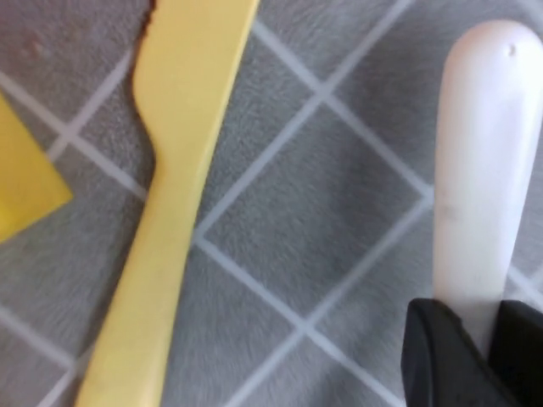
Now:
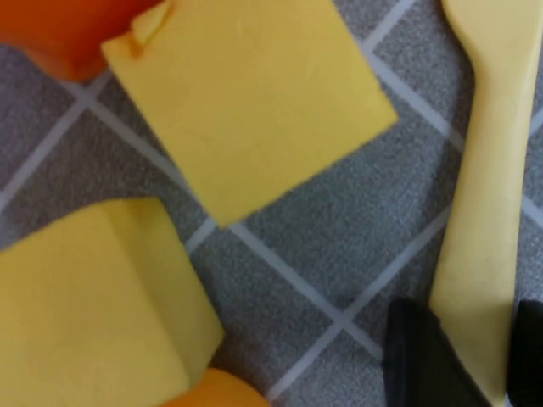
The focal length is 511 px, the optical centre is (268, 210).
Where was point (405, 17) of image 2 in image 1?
[102, 107]
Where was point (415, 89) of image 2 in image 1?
[118, 168]
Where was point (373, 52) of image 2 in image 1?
[77, 137]
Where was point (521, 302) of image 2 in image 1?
on the gripper
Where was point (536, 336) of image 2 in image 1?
on the gripper
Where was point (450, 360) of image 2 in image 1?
on the gripper
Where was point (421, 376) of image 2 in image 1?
on the gripper
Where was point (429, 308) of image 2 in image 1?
on the gripper
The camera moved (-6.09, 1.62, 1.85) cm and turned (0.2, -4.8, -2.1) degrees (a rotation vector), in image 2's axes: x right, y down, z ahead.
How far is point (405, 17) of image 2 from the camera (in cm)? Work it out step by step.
In image 1: (102, 107)
Lens distortion: small
Without the rotation = (102, 107) rotated by (-0.2, 4.8, 2.1) degrees = (152, 106)
Disparity in x = 152 - 405 = -253 px
Pixels from centre = 152 - 268 = -116 px
Depth = (focal length × move right - pixels from centre × move ahead) / disparity = (511 × (-6.09) - (-116) × 1.85) / (-253) = (-3111.99 - (-214.6)) / (-253) = -2897.39 / (-253) = 11.5 cm
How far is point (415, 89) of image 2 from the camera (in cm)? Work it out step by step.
In image 1: (118, 168)
Lens distortion: small
Without the rotation = (118, 168) rotated by (-0.2, 4.8, 2.1) degrees = (165, 166)
Disparity in x = 165 - 415 = -250 px
Pixels from centre = 165 - 268 = -103 px
Depth = (focal length × move right - pixels from centre × move ahead) / disparity = (511 × (-6.09) - (-103) × 1.85) / (-250) = (-3111.99 - (-190.55)) / (-250) = -2921.44 / (-250) = 11.7 cm
